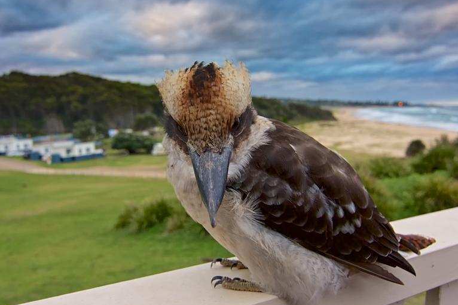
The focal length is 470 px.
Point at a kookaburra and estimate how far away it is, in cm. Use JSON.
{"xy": [269, 190], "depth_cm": 39.8}
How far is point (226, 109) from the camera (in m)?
0.374
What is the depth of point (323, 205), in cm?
41.4
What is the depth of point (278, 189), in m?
0.401
